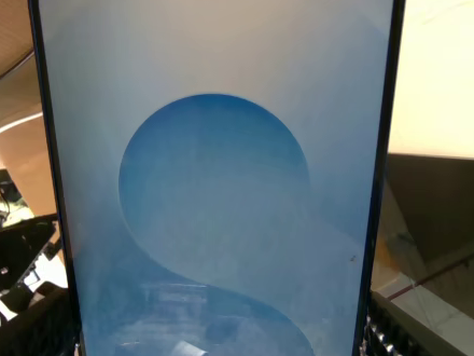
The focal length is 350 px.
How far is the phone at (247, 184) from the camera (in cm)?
8.3
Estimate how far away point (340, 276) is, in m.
0.09
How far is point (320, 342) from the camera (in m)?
0.09
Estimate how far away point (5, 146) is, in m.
0.60
